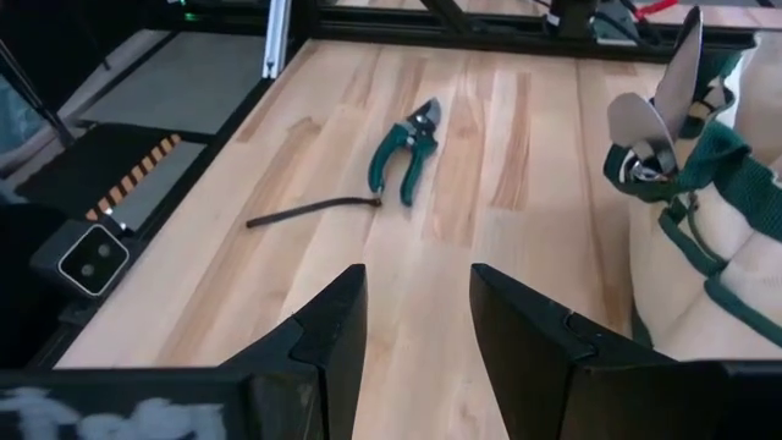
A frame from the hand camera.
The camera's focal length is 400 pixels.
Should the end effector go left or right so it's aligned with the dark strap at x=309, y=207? left
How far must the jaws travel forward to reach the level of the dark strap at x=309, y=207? about 0.249 meters
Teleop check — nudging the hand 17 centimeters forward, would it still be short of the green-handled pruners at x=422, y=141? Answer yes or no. yes
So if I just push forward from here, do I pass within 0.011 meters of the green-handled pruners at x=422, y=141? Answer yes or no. no
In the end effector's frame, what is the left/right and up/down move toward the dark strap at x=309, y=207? left: 0.084 meters and down: 0.063 meters
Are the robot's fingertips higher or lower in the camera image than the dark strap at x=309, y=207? lower
